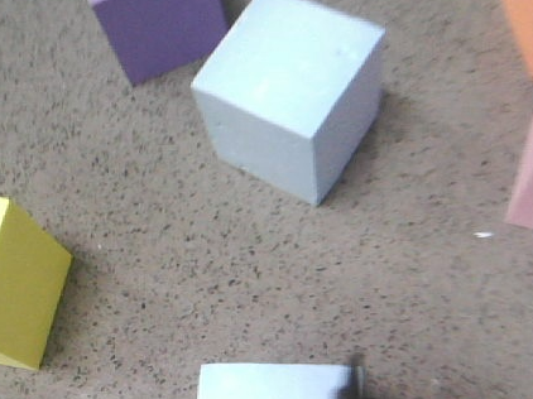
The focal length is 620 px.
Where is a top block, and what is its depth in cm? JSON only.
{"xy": [287, 91], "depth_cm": 26.1}
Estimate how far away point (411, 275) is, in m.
0.286
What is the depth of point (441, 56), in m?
0.326
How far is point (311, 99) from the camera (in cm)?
25.8
